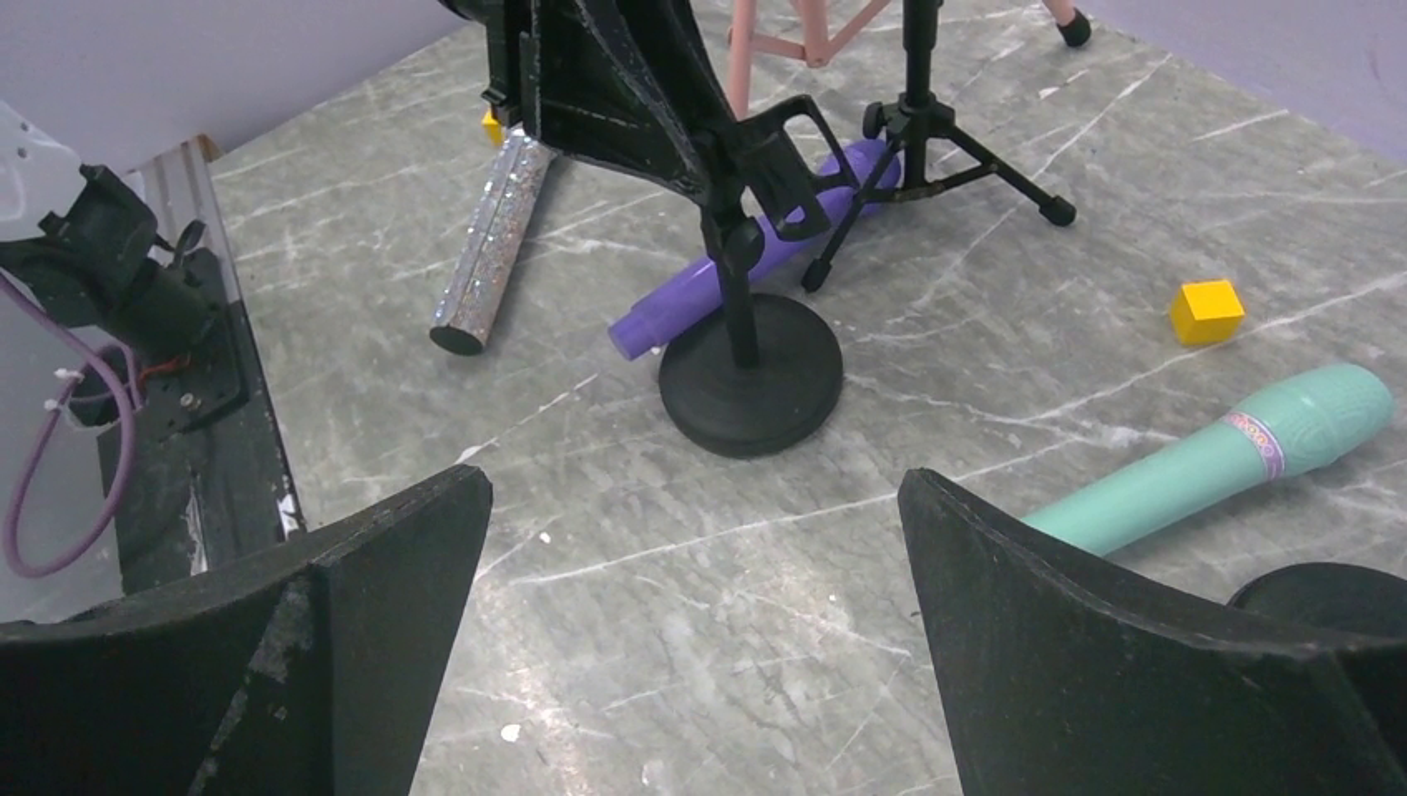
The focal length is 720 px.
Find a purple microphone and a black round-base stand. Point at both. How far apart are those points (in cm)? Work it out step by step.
Purple microphone: pixel (681, 302), depth ≈ 44.4 cm
Black round-base stand: pixel (745, 410), depth ≈ 42.9 cm
Offset across the image ≈ 7.7 cm
Depth offset = 44.4 - 42.9 = 1.5 cm
Distance = √(offset across the image² + depth offset²) = √(7.7² + 1.5²) = 7.8 cm
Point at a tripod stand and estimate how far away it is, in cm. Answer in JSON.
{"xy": [916, 120], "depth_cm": 43.4}
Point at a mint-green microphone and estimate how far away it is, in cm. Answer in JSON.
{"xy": [1286, 431], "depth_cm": 33.8}
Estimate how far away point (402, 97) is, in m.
0.720
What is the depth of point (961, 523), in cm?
11.3
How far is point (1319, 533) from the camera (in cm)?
34.8
